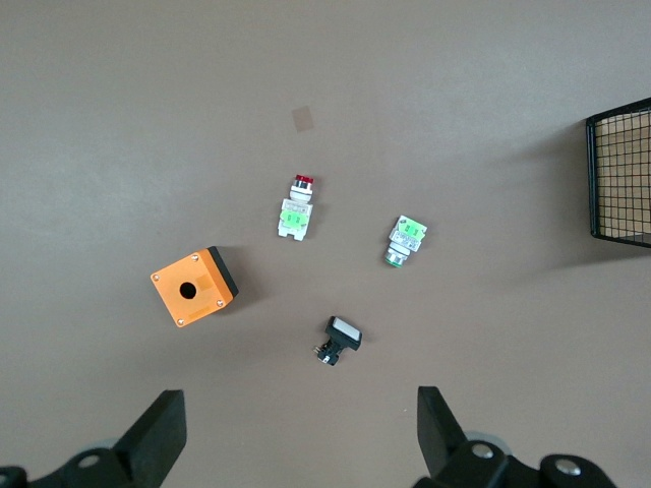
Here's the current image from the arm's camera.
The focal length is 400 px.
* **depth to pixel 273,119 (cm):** 51.8
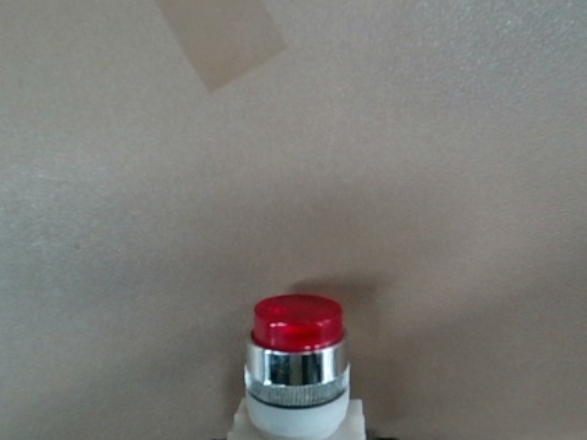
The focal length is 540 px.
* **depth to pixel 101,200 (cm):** 15.2
